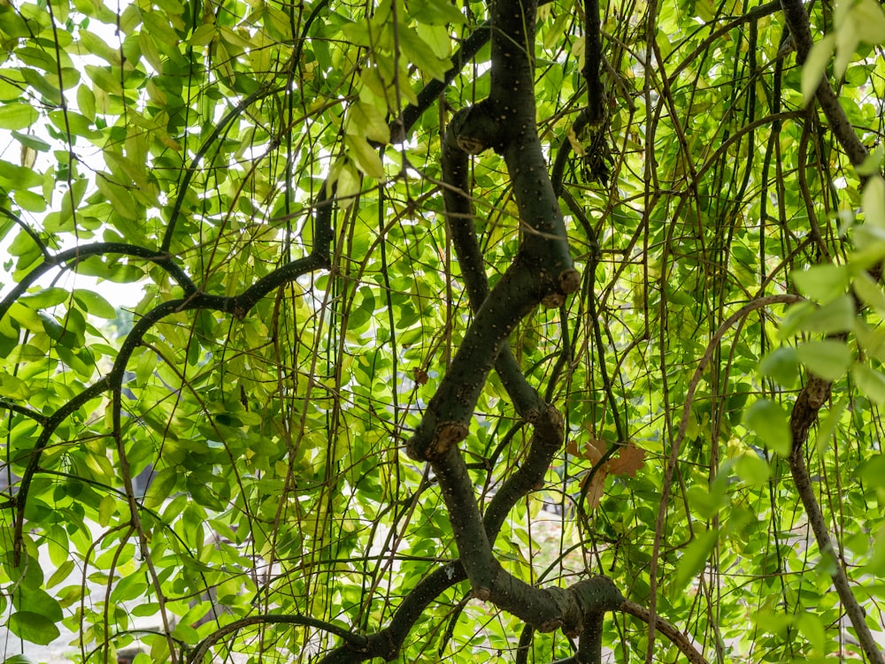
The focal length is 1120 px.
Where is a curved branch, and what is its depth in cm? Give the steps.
Position in the image: (475, 261)
Edge pixels: (446, 128), (528, 420)
Size in the image = √((528 - 446)² + (420 - 128)²) = 303 px
True size ≈ 34.6 cm
Depth = focal length × true size / size in the image = 1120 × 34.6 / 303 = 127.9 cm
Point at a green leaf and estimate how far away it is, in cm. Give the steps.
Position in the image: (816, 66)
Edge pixels: (802, 104), (827, 34)
Size in the image = √((827 - 802)² + (104 - 34)²) = 74 px
True size ≈ 5.2 cm
Depth = focal length × true size / size in the image = 1120 × 5.2 / 74 = 78.7 cm
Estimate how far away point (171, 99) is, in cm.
178.3
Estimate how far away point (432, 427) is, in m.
1.17
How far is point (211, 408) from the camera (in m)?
1.76
